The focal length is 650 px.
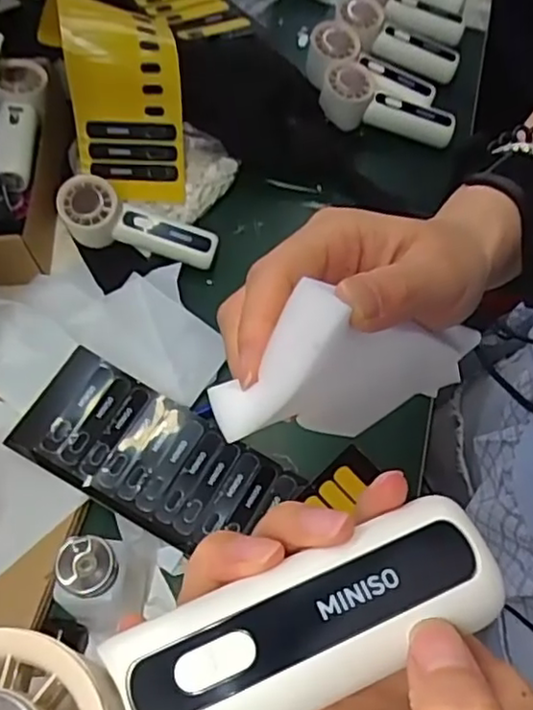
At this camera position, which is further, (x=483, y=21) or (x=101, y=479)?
(x=483, y=21)

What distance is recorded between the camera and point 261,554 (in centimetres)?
16.7

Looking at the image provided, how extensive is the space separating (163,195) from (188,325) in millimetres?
162

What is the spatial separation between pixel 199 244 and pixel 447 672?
578 millimetres

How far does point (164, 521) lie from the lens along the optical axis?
0.56 m

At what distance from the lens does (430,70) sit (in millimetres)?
813

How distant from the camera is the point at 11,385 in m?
0.59

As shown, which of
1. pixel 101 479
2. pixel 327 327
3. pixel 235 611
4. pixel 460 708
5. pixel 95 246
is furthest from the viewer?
pixel 95 246

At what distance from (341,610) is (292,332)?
0.270 ft

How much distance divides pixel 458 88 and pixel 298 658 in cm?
79.5

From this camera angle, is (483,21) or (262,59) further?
(483,21)

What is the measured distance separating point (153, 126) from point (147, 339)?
0.23 m

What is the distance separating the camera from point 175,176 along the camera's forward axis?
2.309 ft

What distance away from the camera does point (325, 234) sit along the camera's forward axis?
23.7 centimetres

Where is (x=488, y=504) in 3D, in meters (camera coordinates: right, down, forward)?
(0.166, 0.112, 0.473)

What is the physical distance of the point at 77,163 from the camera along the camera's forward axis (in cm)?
71.8

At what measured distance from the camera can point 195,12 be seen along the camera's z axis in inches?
29.80

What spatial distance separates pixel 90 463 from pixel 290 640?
0.44m

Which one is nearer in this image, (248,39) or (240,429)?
(240,429)

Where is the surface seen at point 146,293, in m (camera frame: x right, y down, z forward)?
(-0.116, -0.058, 0.646)

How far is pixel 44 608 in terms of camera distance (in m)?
0.52

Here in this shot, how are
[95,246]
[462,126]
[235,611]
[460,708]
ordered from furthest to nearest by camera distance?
[462,126], [95,246], [235,611], [460,708]

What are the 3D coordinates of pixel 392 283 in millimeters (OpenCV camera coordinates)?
(40, -22, 211)
